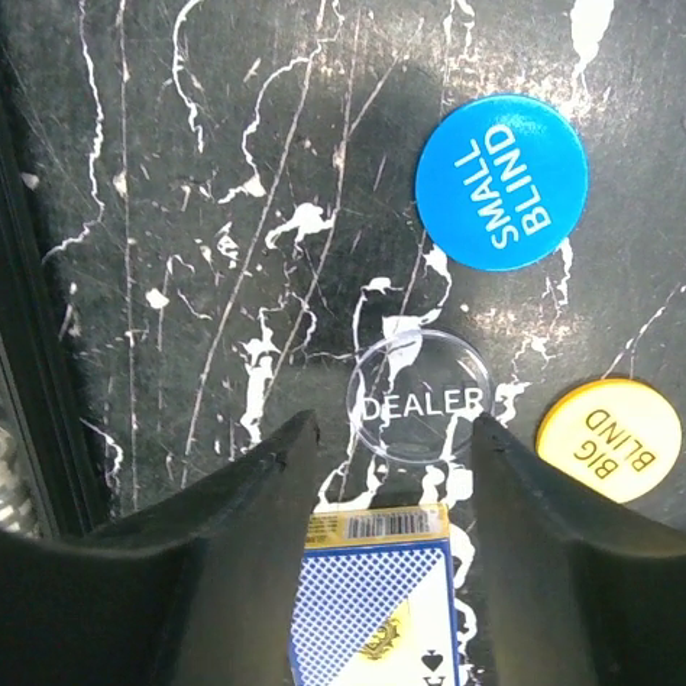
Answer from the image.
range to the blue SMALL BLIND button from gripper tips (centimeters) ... 7.9
